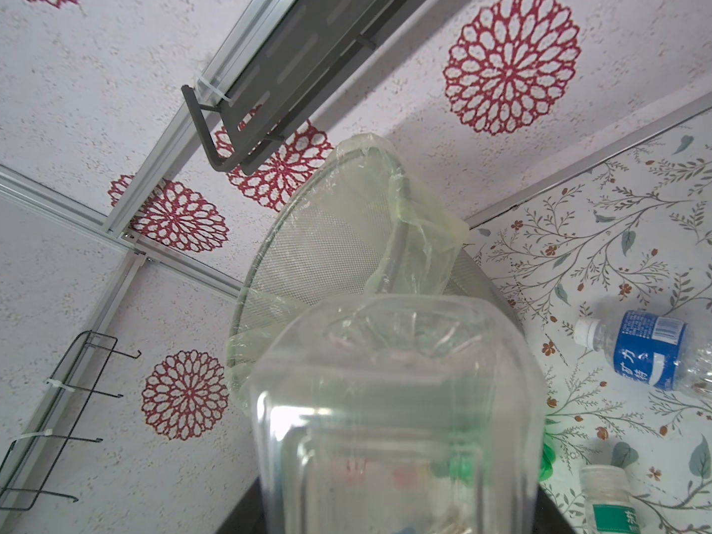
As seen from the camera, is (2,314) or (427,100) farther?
(2,314)

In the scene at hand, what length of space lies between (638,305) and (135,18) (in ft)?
2.20

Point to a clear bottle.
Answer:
[398, 421]

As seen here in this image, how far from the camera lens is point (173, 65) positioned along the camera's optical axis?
0.48 metres

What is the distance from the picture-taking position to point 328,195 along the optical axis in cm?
41.7

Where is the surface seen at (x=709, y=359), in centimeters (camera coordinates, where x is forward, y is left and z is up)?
(27.9, -33.9, -8.2)

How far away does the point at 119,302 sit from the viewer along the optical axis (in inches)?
27.94

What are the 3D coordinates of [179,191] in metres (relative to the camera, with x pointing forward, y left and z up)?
(0.669, 0.322, 0.130)

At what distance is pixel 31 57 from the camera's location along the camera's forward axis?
499 millimetres

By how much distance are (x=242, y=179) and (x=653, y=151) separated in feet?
2.08

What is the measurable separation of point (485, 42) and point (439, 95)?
83 mm

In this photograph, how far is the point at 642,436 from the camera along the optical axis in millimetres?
293

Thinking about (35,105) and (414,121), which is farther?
(35,105)

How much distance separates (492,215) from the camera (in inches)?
21.93

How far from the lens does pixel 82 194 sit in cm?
69.5

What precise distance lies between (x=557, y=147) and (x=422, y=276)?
410mm

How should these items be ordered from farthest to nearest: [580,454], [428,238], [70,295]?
[70,295] > [580,454] > [428,238]

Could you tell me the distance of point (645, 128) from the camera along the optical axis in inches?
16.72
